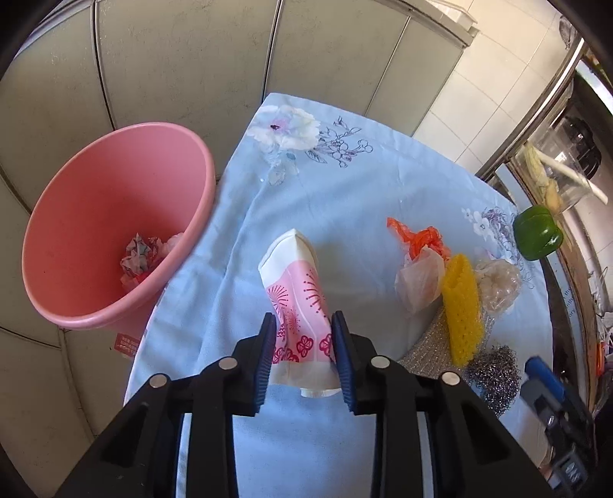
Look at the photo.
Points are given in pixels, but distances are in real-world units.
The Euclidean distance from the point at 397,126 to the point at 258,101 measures 0.65 metres.
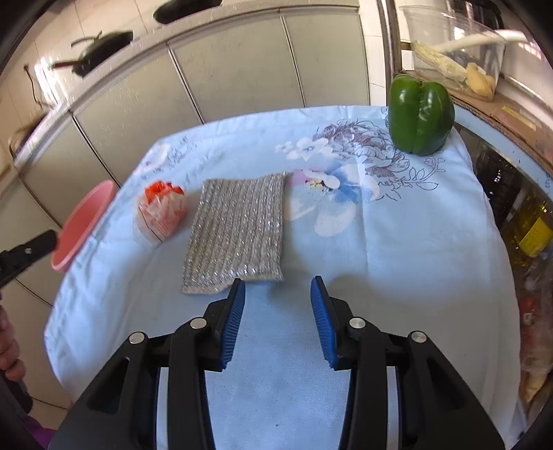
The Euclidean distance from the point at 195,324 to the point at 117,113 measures 0.75 metres.
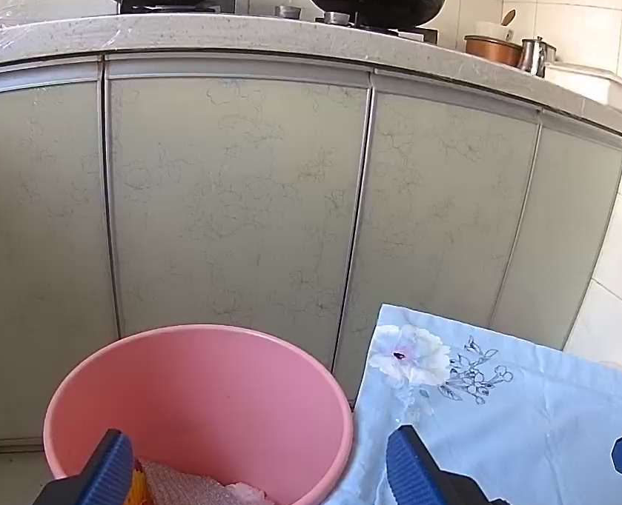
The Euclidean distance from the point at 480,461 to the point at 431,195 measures 0.57 metres.
